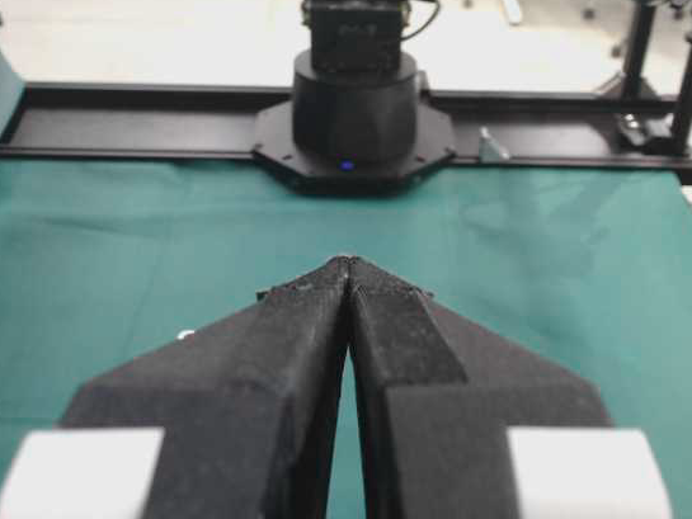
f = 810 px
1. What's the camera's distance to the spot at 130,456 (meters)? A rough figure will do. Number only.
0.06
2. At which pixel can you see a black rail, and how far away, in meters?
117,103, 0.93 m
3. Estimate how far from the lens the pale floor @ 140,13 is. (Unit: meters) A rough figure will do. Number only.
3.47
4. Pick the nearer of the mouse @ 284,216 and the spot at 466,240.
Mouse not visible
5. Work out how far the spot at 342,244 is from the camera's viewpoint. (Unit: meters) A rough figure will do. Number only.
0.69
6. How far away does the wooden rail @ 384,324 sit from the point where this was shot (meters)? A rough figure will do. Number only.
Not in the image
